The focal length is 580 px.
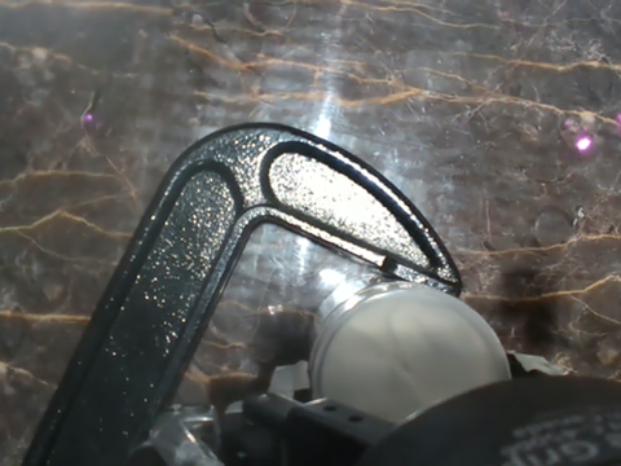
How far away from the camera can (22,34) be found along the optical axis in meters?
0.27

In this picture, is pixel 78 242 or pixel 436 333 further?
pixel 78 242

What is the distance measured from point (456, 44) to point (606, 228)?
11.0 centimetres

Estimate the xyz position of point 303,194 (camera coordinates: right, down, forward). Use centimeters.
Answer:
(-0.3, -1.7, 26.0)

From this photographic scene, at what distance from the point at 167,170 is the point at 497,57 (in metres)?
0.16

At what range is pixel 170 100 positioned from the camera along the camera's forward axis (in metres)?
0.27

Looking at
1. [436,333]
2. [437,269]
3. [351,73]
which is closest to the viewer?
[436,333]

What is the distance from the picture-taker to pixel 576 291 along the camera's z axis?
0.27 meters

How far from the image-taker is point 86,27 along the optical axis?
0.28m

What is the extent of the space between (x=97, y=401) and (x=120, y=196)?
9.3cm

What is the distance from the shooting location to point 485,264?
10.80 inches

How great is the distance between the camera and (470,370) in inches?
8.00

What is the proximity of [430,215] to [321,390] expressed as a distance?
10.7cm

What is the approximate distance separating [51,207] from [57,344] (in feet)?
0.21

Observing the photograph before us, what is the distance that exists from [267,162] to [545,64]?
5.46 inches

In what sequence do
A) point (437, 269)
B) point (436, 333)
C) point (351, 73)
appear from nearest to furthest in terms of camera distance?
1. point (436, 333)
2. point (437, 269)
3. point (351, 73)

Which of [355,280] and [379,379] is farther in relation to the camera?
[355,280]

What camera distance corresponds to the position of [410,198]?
0.901 feet

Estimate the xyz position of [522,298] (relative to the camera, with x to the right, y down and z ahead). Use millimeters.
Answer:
(98, 30, 274)

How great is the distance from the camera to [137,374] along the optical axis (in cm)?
25.7

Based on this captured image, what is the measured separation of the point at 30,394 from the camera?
0.27m

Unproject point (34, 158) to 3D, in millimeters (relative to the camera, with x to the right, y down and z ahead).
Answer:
(-129, -35, 272)

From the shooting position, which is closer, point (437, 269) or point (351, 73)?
point (437, 269)
